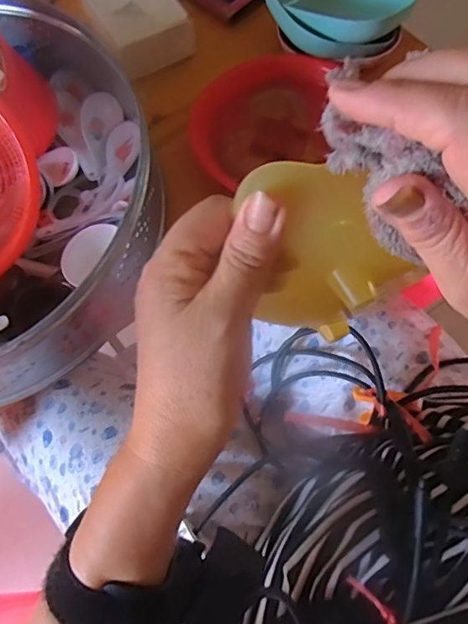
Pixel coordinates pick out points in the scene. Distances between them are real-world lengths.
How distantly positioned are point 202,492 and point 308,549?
0.10m

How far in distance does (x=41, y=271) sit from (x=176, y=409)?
0.33 m

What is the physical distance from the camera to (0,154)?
43.6 cm

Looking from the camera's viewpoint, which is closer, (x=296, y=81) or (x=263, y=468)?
(x=263, y=468)

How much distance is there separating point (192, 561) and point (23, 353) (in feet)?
0.64

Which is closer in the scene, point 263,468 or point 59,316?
point 59,316

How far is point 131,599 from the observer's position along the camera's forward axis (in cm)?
25.0

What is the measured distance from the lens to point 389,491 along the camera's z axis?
1.170ft

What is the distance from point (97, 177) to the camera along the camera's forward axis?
1.719 feet

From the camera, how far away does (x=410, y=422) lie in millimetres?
404

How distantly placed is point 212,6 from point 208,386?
1.907 ft

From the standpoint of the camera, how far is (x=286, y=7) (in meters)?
0.52

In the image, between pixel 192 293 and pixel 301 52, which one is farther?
pixel 301 52

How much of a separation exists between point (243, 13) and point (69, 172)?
1.030 ft

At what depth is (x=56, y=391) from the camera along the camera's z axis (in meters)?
0.49

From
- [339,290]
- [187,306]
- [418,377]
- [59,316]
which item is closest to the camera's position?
[187,306]

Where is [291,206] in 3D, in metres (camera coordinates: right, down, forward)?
(0.026, -0.048, 0.228)

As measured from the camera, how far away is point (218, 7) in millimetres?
623

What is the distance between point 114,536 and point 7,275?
297 millimetres

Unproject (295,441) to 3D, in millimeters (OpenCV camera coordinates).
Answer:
(58, 121, 489)

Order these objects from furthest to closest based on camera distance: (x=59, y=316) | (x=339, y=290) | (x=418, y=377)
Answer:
(x=418, y=377), (x=59, y=316), (x=339, y=290)

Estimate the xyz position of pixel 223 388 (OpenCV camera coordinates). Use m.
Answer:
(-0.005, 0.033, 0.226)

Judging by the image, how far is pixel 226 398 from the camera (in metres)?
0.23
